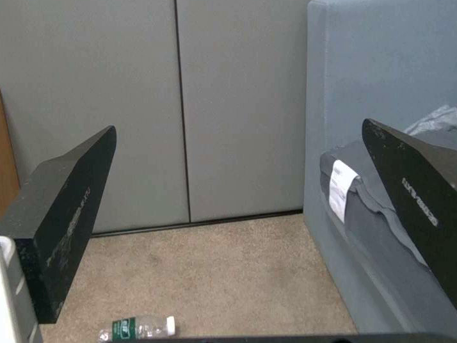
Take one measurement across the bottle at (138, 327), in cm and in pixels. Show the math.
Physical size: about 18.2 cm
Edges: (99, 331), (175, 325)
Size in pixels = sqrt((175 - 99)^2 + (331 - 325)^2) = 76 px
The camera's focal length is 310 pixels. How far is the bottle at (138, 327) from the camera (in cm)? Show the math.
Distance from the camera = focal length * physical size / size in pixels = 310 * 18.2 / 76 = 74.2 cm
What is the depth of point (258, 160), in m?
0.960
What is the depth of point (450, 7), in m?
0.742
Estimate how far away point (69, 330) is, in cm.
71.9
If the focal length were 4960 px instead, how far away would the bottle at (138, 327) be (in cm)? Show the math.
Distance from the camera = focal length * physical size / size in pixels = 4960 * 18.2 / 76 = 1187.8 cm
